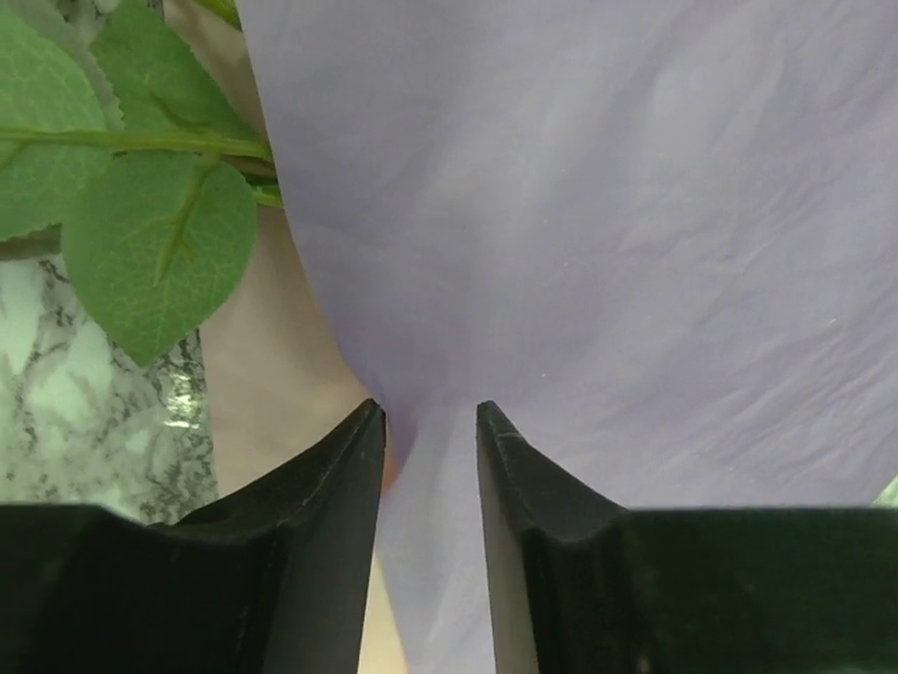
Question: gripper axis vs the green stem at (176, 141): inside 5 centimetres? (yes/no)
Answer: no

Question: How far does the camera sit from the green stem at (176, 141)? No need to be exact. Write numbers in words.
Answer: nine centimetres

